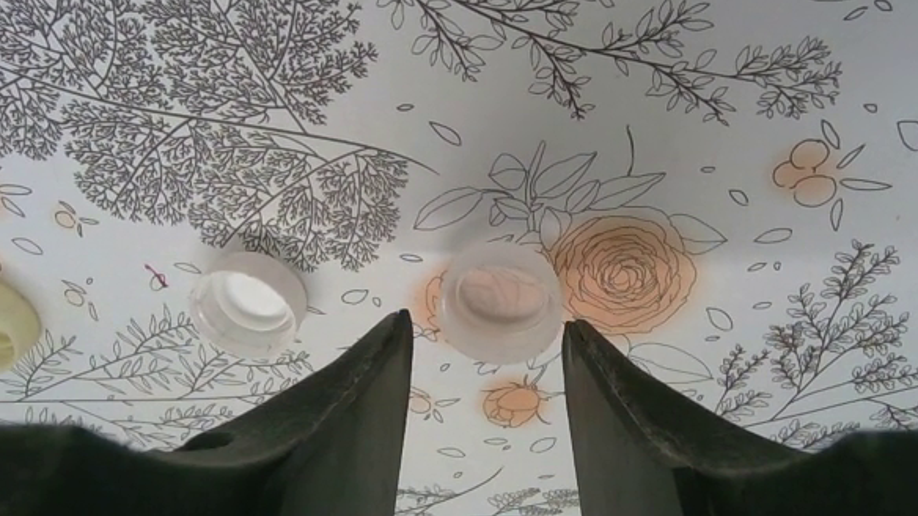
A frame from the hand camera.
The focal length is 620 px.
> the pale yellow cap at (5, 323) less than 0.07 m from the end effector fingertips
No.
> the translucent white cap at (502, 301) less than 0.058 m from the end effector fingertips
Yes.
